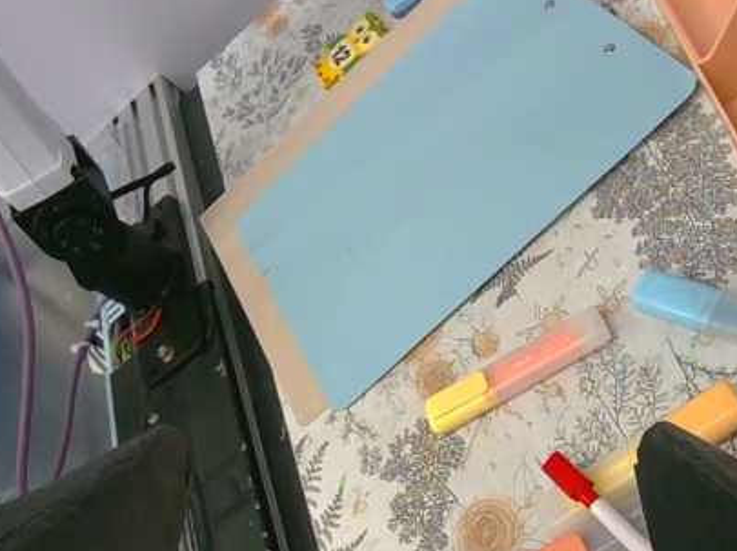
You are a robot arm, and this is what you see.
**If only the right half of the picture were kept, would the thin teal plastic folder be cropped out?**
no

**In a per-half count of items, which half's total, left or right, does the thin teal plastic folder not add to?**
left

